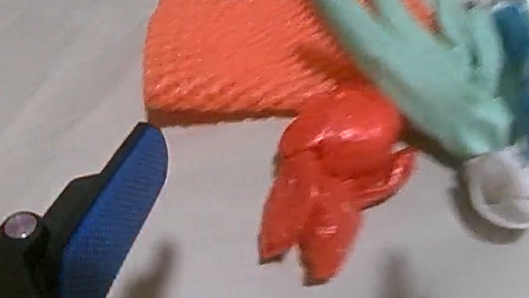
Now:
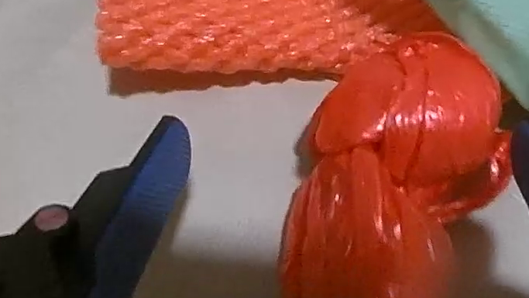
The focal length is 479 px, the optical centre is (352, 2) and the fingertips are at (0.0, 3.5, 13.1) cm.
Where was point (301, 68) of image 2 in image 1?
[278, 109]
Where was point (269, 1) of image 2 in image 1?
[257, 64]
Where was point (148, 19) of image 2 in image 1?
[176, 75]
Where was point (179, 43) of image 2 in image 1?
[197, 92]
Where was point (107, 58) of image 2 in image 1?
[149, 102]
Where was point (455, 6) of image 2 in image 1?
[372, 69]
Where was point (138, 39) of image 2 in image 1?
[170, 88]
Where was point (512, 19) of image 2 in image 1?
[413, 76]
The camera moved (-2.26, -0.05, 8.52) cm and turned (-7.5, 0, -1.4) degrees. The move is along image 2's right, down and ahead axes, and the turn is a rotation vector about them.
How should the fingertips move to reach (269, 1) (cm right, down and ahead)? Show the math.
Same point in image 1: (257, 64)
Lens distortion: too large to triangulate
Depth by eye ≈ 17.4 cm
Right of the camera = (x − centre x) × depth / focal length = (269 − 352) × 17.4 / 479 = -3.0 cm
Down from the camera = (y − centre y) × depth / focal length = (1 − 2) × 17.4 / 479 = 0.0 cm
From the fingertips = (right, down, depth) − fingertips = (-3.0, 0.0, 17.4) − (0.0, 3.5, 13.1) = (-3.0, -3.5, 4.3) cm
If I closed now, would that point be between the fingertips? no
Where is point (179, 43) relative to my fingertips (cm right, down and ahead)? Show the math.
Same point in image 1: (197, 92)
Lens distortion: too large to triangulate
Depth by eye ≈ 15.4 cm
Right of the camera ≈ -5.9 cm
Down from the camera ≈ 1.4 cm
From the fingertips = (right, down, depth) − fingertips = (-5.9, 1.4, 15.4) − (0.0, 3.5, 13.1) = (-5.9, -2.1, 2.3) cm
If I closed now, would that point be between the fingertips? no
